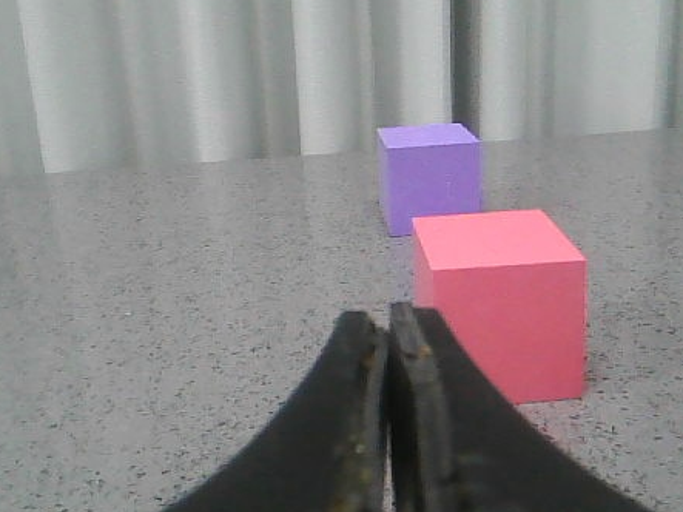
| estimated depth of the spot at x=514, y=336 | 29.6 cm. |
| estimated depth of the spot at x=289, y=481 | 7.3 cm. |
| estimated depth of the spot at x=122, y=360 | 36.6 cm. |
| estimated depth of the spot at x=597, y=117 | 74.2 cm. |
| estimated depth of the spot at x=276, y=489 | 7.1 cm. |
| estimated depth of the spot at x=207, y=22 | 66.1 cm. |
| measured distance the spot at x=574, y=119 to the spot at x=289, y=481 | 73.8 cm. |
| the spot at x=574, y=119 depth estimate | 75.2 cm. |
